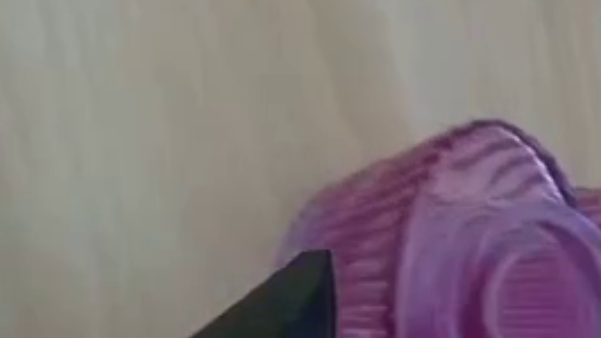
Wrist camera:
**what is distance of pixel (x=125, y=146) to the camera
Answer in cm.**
17.6

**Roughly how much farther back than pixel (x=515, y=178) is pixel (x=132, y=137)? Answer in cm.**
4.8

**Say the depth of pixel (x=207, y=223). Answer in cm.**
17.8

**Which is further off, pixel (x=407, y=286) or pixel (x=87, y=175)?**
pixel (x=87, y=175)

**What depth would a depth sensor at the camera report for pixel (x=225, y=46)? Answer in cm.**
18.8

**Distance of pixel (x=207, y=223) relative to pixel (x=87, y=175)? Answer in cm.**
2.9

